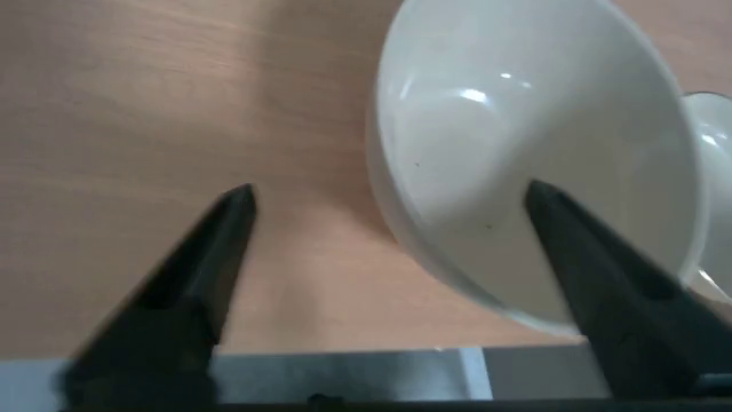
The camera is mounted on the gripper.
### depth from camera for the spot at pixel (447, 226)
0.172 meters

### Guess how far the spot at pixel (313, 260) is from the lens.
0.160 meters

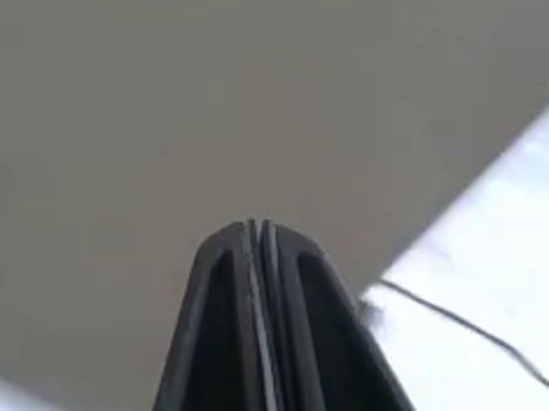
### depth from camera for the spot at pixel (19, 349)
0.573 meters

### Guess how far the spot at pixel (164, 220) is from the lens.
0.468 meters

